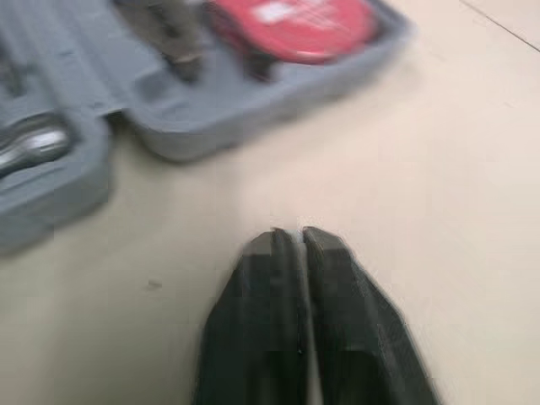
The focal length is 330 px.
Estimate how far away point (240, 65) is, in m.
0.137
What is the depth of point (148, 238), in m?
0.103
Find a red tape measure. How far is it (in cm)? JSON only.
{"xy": [295, 21], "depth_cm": 13.2}
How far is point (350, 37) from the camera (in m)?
0.131
